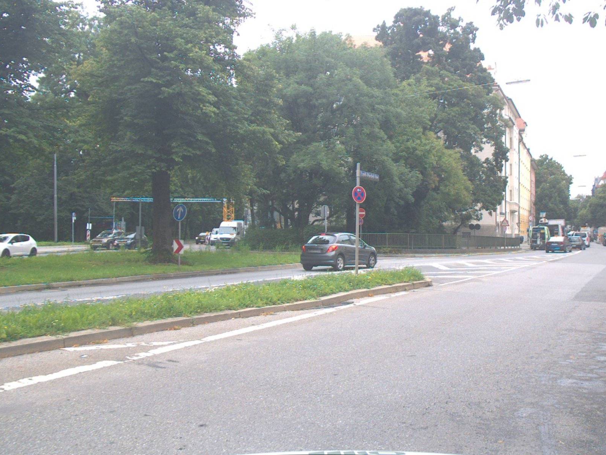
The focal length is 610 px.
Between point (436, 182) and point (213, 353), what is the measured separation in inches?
1737

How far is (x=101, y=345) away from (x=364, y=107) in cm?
3285

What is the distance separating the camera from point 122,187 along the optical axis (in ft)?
78.6

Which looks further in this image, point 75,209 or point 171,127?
point 75,209

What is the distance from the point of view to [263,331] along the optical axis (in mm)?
9194

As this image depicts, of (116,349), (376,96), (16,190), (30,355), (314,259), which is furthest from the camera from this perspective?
(16,190)

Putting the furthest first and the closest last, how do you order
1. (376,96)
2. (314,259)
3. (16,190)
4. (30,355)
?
(16,190) → (376,96) → (314,259) → (30,355)

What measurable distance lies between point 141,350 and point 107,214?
250 ft

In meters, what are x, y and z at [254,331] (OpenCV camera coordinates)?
(-0.71, 1.46, 9.08)

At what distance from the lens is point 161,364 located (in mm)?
6979

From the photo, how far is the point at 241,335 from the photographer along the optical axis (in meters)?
8.77

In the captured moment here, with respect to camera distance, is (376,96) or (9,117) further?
(376,96)

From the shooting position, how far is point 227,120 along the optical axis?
23236 mm

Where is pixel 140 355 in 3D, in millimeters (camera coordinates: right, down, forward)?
(-1924, 1446, 7336)

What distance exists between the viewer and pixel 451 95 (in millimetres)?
54264

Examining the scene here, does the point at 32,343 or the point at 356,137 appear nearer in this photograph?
the point at 32,343

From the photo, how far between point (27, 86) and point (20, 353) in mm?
19490

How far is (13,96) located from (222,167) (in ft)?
27.1

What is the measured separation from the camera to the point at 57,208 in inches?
2653

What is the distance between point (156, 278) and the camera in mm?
20846

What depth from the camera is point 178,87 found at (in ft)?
69.0

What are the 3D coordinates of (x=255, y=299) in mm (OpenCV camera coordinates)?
(-860, 1261, 11276)

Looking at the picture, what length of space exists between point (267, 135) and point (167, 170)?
5412mm
